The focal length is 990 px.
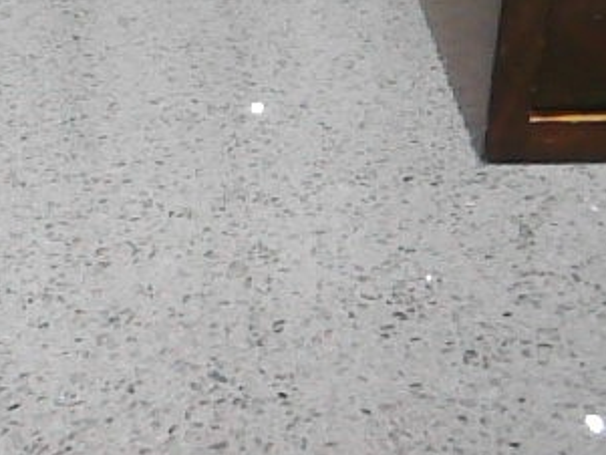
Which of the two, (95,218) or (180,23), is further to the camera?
(180,23)

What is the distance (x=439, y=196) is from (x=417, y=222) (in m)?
0.015

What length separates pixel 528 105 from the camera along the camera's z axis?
0.271m

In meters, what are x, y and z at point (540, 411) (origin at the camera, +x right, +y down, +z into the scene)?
(0.047, 0.036, 0.198)

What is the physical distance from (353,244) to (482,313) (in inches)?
1.53

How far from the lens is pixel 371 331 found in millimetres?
219

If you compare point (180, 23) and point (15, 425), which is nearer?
point (15, 425)

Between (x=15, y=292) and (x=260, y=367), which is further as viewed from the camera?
(x=15, y=292)

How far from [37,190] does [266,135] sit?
7.0cm

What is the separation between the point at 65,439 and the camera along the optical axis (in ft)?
0.627

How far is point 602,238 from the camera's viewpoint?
0.249m

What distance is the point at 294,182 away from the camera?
27.4cm

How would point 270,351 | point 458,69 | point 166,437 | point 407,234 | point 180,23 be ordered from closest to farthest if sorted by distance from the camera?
point 166,437 < point 270,351 < point 407,234 < point 458,69 < point 180,23

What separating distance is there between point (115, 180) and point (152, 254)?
40 millimetres

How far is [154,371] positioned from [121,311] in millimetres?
23

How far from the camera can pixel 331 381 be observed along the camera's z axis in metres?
0.205

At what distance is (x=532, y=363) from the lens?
21.0 cm

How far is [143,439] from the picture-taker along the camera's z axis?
0.191 meters

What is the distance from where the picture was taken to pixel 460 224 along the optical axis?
0.836 ft

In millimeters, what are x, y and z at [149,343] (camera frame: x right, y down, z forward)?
(-34, 26, 216)

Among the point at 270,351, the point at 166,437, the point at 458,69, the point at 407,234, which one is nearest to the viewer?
the point at 166,437

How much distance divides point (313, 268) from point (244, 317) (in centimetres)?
2.5

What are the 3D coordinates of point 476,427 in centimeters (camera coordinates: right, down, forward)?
(3.4, 3.9, 19.4)
